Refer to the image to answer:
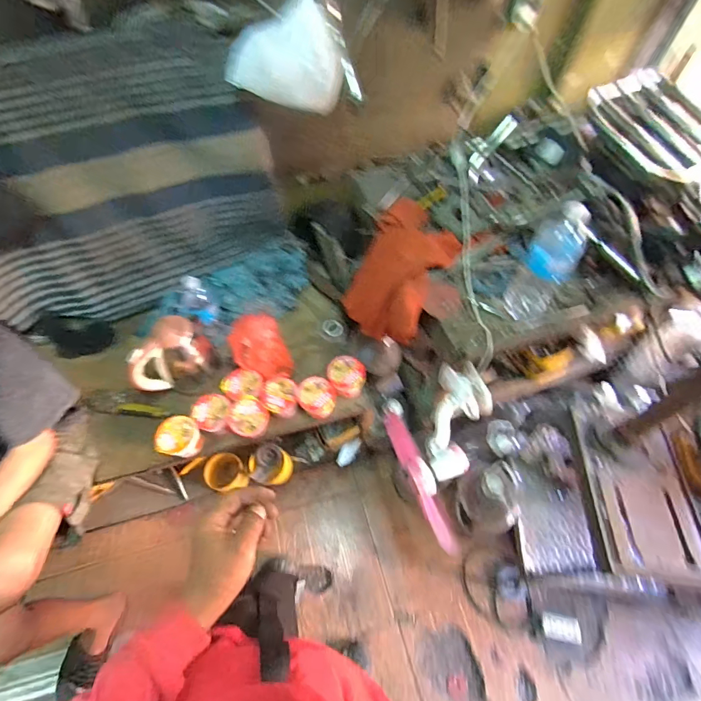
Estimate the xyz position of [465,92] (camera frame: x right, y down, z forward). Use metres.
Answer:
(0.299, -0.673, 1.017)

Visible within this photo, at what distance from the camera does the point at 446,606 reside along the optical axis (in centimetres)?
115.0

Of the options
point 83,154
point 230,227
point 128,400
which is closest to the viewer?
point 83,154

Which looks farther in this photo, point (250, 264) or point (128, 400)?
point (250, 264)

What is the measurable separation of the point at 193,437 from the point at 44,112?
737mm

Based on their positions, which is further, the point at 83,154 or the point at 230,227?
the point at 230,227

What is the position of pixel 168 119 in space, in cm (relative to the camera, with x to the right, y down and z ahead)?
(-40.3, -51.2, 86.8)

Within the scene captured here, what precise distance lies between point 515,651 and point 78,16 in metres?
1.776

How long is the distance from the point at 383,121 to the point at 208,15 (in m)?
0.563

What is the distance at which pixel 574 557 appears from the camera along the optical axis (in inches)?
40.07

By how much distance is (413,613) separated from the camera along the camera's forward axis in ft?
3.754

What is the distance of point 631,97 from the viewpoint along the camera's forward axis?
76.3cm

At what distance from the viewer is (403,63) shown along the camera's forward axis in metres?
1.072

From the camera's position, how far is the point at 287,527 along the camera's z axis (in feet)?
4.130

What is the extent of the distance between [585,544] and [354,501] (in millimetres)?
672

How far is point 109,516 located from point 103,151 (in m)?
1.044

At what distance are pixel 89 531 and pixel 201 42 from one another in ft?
4.380

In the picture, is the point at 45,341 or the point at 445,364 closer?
the point at 445,364

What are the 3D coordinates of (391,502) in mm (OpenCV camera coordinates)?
(138, 512, 1321)

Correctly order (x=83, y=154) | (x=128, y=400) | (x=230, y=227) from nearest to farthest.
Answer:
(x=83, y=154), (x=128, y=400), (x=230, y=227)

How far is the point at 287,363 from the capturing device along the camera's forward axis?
1.076 meters

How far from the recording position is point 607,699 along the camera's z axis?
101.8 cm

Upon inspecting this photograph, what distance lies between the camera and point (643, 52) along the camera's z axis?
1024 millimetres
